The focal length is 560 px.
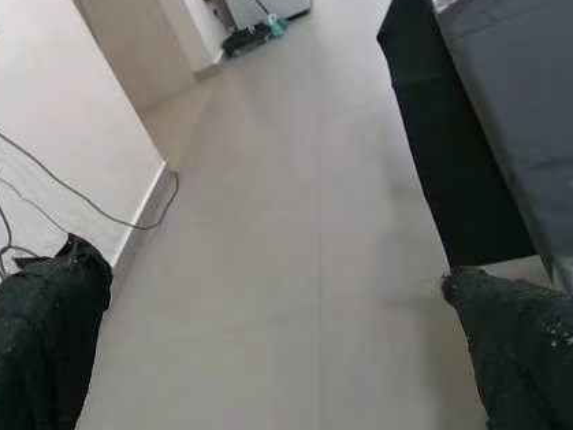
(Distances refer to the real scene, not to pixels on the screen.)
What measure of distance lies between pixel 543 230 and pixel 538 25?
228 millimetres

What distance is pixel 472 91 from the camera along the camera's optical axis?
1.248ft

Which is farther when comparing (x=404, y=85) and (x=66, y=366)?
(x=404, y=85)

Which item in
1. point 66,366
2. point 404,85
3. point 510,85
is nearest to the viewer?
point 66,366

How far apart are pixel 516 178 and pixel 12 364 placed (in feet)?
0.86

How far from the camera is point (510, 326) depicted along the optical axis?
0.09m

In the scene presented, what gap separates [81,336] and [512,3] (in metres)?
0.46

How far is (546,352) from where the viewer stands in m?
0.08

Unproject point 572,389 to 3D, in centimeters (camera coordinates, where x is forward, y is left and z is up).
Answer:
(7.2, -3.5, -2.2)

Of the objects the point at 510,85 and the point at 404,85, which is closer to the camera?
the point at 510,85

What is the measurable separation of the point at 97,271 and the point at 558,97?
30.0cm

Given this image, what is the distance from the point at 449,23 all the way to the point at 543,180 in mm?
269

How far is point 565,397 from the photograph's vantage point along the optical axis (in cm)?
7.3

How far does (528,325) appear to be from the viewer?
3.21 inches

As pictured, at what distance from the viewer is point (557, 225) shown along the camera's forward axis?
242mm

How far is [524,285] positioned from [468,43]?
39.0cm

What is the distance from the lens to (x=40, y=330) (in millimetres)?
72

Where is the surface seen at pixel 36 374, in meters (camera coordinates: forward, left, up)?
(0.070, 0.032, -0.021)

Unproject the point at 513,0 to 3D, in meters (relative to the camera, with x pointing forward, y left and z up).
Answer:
(0.457, -0.180, 0.171)

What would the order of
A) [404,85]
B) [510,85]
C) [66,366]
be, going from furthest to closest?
[404,85] > [510,85] > [66,366]

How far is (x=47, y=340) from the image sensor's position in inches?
2.92

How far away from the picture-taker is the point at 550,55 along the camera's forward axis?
0.36 meters
